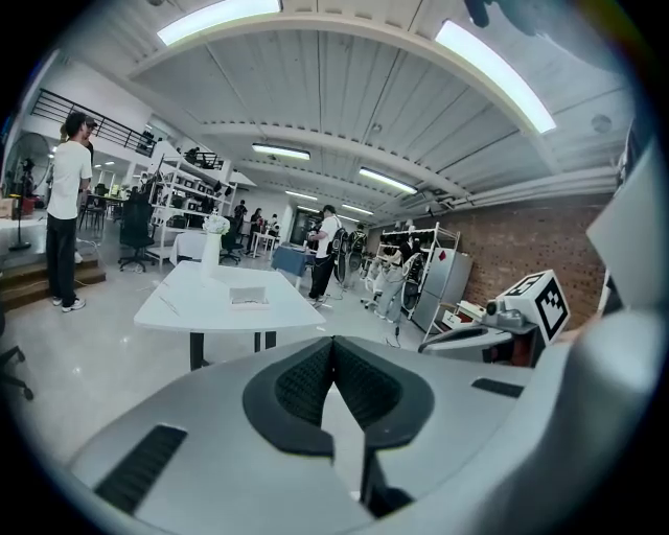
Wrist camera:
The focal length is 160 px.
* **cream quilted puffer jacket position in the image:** Can't see any cream quilted puffer jacket
* **depth of the surface at (318, 275) (m):** 2.6
* **the surface at (396, 143) depth (m):** 2.1
* **distance camera to the table seen at (188, 309) (m):** 0.4
